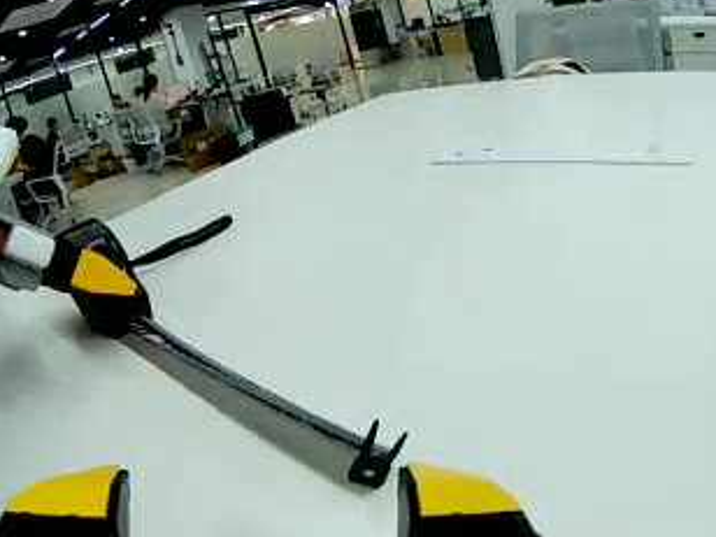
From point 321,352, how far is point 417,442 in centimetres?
9.3

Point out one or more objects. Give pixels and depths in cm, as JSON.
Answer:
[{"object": "small hook", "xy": [377, 456], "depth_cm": 18.1}, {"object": "blade", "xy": [247, 398], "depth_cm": 24.9}, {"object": "tape measure", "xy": [94, 289], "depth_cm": 30.9}]

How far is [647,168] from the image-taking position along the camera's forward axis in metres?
0.40

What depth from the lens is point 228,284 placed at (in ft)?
1.26

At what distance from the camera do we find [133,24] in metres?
4.91

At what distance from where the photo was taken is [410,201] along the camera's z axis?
1.533 feet

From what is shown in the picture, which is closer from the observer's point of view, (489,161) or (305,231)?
(305,231)

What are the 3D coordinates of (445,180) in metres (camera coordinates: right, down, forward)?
(0.092, -0.090, 0.501)

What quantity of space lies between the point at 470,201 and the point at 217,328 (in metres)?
0.24

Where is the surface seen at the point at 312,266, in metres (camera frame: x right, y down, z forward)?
(-0.035, -0.002, 0.383)

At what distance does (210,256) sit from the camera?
44.9cm

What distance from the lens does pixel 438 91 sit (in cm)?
105.3

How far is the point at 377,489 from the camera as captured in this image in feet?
0.60

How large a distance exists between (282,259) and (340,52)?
5382 mm

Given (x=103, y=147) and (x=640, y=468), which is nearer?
(x=640, y=468)

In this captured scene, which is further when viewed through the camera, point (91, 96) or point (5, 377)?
point (91, 96)

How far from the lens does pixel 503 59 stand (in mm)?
4987

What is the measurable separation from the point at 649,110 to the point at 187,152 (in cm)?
458.3
